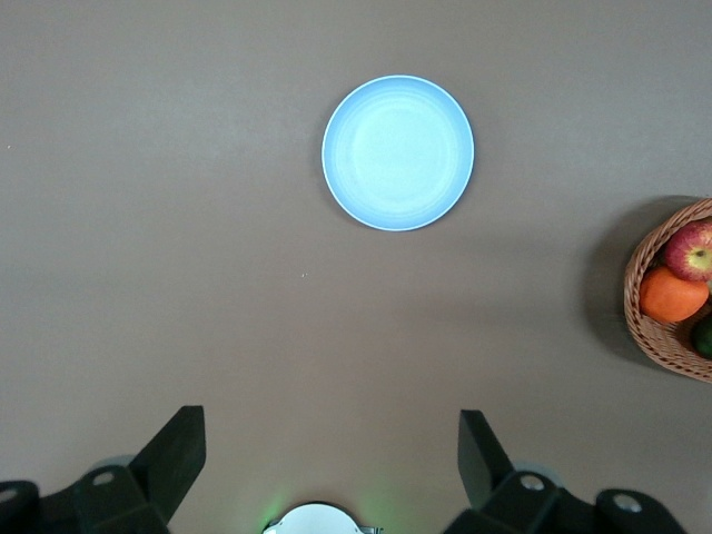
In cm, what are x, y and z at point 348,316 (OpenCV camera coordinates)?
(-1.6, 6.6, 64.1)

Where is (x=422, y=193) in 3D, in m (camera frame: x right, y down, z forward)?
(0.086, -0.108, 0.591)

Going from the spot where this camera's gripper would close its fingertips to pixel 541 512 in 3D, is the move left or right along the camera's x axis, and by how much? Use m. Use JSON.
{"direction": "right", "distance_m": 0.051}

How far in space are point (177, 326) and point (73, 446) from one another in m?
0.29

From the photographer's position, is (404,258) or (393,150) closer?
(393,150)

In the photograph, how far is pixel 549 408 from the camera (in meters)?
0.66

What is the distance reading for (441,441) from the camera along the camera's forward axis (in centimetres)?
67.8

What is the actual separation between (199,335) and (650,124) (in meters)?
0.70

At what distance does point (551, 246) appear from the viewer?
1.996 feet

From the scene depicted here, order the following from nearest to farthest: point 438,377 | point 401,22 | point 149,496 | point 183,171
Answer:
point 149,496
point 401,22
point 183,171
point 438,377

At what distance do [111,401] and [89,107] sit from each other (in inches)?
17.53

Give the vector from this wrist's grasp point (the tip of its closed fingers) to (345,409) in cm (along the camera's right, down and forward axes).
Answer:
(-1.2, 15.3, 50.9)

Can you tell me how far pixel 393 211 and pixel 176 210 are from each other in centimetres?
31.0

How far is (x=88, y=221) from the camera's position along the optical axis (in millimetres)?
624

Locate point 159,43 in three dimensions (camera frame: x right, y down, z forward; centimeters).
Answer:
(-26.6, -30.3, 56.9)

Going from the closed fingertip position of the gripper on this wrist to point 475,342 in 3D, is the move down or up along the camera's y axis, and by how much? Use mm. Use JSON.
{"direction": "down", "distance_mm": 43}

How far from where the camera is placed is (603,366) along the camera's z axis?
0.64m

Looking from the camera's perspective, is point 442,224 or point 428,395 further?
point 428,395

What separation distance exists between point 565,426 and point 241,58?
28.17 inches

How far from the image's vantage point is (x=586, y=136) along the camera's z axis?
0.57m

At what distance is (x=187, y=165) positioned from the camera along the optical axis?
0.60 m

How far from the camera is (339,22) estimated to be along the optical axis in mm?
556

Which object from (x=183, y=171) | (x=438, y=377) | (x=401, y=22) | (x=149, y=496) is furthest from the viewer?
(x=438, y=377)

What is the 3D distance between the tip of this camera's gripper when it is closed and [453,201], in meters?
0.46

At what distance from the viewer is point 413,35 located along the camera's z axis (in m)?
0.56

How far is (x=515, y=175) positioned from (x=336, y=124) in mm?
253

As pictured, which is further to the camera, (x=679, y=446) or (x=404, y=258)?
(x=679, y=446)
